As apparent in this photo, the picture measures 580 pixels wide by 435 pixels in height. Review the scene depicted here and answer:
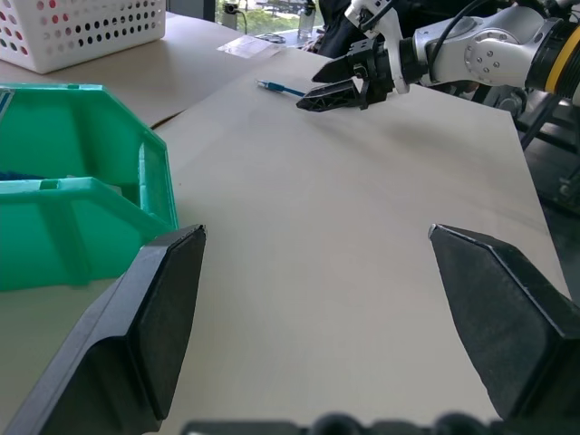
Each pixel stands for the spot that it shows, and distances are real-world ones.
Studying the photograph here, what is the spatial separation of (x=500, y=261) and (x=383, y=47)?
384mm

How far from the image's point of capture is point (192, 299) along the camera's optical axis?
91 mm

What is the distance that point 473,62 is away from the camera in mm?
363

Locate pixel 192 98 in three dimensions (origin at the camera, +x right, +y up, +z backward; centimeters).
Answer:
(-11.9, 14.7, -43.5)

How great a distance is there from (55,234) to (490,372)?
191 mm

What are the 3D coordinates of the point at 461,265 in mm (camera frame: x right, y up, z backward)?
(43, -12, -89)

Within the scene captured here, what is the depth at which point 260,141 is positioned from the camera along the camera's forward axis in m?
0.380

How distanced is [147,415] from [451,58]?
1.372 feet

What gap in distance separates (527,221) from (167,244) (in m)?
0.368

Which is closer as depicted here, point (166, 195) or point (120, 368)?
point (120, 368)

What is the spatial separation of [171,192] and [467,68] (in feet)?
1.065

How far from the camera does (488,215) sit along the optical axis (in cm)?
34.2

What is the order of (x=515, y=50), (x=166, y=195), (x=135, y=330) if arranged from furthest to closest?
(x=515, y=50), (x=166, y=195), (x=135, y=330)

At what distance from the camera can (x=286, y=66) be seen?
0.575 meters

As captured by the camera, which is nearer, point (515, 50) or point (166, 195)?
point (166, 195)

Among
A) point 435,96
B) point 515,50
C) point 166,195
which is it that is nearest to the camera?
point 166,195

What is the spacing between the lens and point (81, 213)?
0.171 meters

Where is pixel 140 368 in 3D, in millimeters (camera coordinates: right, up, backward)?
(-27, -27, -63)

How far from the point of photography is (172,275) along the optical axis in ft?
0.251

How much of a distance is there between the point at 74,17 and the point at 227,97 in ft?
0.640

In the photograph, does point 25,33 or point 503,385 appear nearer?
point 503,385

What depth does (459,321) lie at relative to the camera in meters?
0.090

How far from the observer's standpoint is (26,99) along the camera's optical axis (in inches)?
8.73
